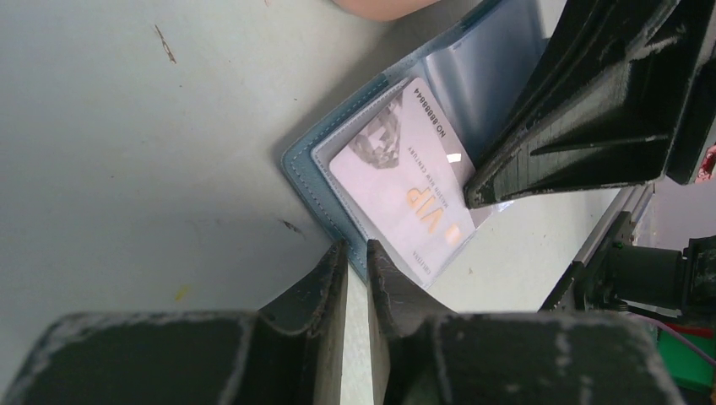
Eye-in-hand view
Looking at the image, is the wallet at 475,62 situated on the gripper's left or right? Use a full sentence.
Compared with the jaws, the wallet at 475,62 is off to the right.

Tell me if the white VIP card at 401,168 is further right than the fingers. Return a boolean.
True

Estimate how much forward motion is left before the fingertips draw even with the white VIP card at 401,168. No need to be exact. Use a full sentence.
The forward offset of the white VIP card at 401,168 from the gripper's fingertips along the gripper's pointing direction is 3 cm.

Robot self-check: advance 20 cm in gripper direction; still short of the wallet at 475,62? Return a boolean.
False

